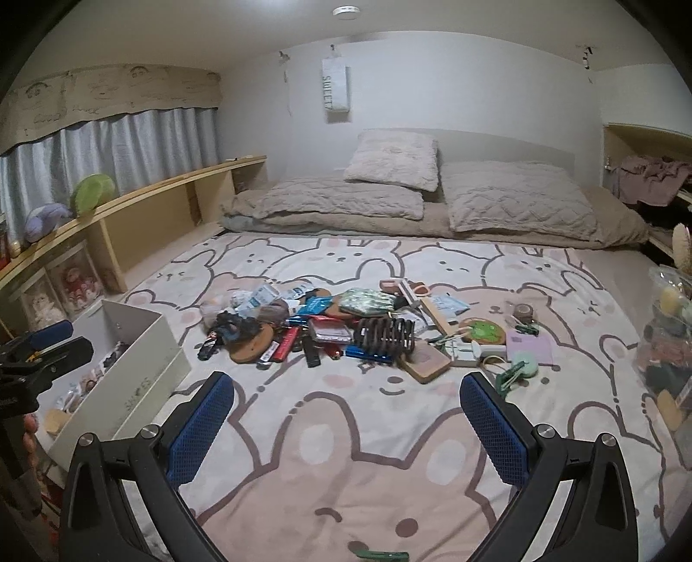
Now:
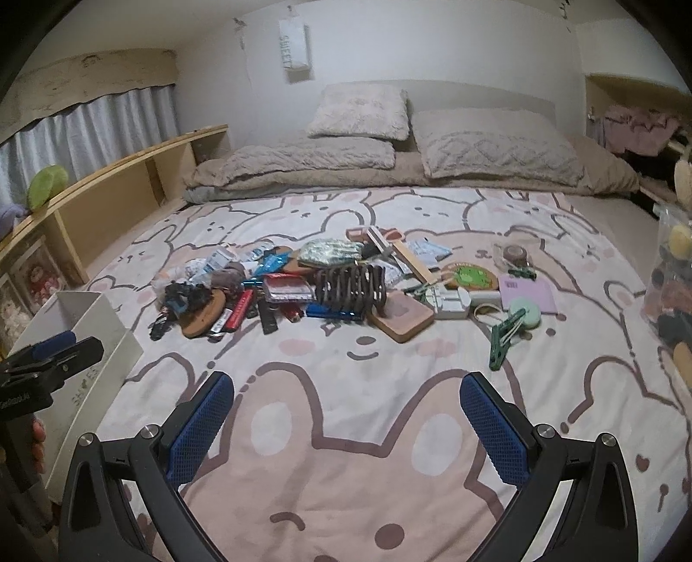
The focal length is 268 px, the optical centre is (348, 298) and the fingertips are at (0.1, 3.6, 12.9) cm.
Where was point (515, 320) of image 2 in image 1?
[516, 370]
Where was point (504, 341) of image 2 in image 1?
[505, 387]
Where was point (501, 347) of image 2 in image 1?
[502, 391]
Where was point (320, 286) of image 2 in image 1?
[358, 332]
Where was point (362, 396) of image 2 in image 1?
[390, 423]
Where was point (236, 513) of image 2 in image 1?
[285, 509]
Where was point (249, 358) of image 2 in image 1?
[296, 386]
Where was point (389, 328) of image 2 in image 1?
[414, 371]
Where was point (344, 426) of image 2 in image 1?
[376, 444]
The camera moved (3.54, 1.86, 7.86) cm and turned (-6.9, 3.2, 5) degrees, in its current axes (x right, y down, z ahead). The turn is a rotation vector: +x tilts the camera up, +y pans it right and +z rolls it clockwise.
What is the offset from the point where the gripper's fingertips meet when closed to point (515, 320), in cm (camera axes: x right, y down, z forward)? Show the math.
Same point in image 1: (516, 370)
Lens distortion: too large to triangulate
Depth ≈ 28.3 cm
Right of the camera ≈ 20.6 cm
Down from the camera ≈ 2.8 cm
From the fingertips = (right, down, depth) - fingertips = (20.6, 2.8, 28.3) - (0.1, 3.6, 12.9) = (20.5, -0.8, 15.4) cm
Would closing now pinch that exact spot? no
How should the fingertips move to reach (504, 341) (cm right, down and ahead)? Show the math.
Same point in image 1: (505, 387)
Lens distortion: too large to triangulate
Depth ≈ 27.7 cm
Right of the camera ≈ 18.5 cm
Down from the camera ≈ 5.1 cm
From the fingertips = (right, down, depth) - fingertips = (18.5, 5.1, 27.7) - (0.1, 3.6, 12.9) = (18.4, 1.5, 14.8) cm
Would closing now pinch that exact spot? no
